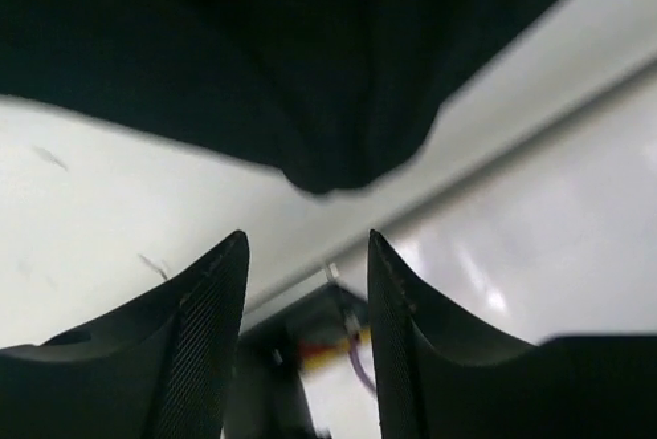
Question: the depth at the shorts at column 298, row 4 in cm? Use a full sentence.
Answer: The range from the camera to the shorts at column 298, row 4 is 18 centimeters.

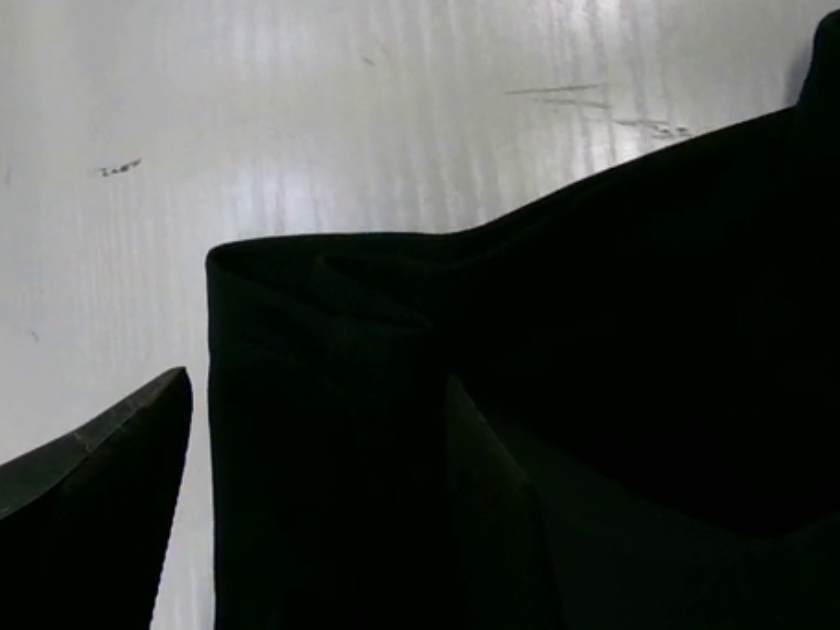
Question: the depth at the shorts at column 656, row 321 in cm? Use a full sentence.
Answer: The range from the camera to the shorts at column 656, row 321 is 13 centimeters.

